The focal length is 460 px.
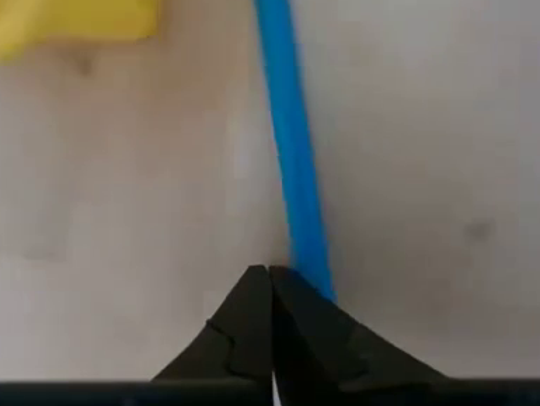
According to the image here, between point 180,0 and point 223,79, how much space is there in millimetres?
21

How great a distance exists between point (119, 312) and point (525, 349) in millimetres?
96

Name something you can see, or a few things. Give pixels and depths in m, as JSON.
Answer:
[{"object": "blue pen", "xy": [289, 138], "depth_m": 0.103}]

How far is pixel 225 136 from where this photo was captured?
108 mm

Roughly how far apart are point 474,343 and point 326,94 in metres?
0.063

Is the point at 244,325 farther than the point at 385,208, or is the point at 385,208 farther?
the point at 385,208

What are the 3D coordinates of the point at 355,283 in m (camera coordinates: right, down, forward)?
(0.019, 0.018, 0.106)

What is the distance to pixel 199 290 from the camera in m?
0.114

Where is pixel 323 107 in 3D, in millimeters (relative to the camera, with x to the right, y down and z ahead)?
(12, -21, 103)

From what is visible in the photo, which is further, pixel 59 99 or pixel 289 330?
pixel 59 99

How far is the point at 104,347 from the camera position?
0.121 meters

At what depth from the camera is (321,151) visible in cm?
10.4

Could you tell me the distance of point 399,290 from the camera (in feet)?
0.341

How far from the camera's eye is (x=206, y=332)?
71 millimetres

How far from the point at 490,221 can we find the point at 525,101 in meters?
0.025

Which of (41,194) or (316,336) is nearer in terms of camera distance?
(316,336)

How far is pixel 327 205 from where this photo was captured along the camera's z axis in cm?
10.5

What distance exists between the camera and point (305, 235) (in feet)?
0.342
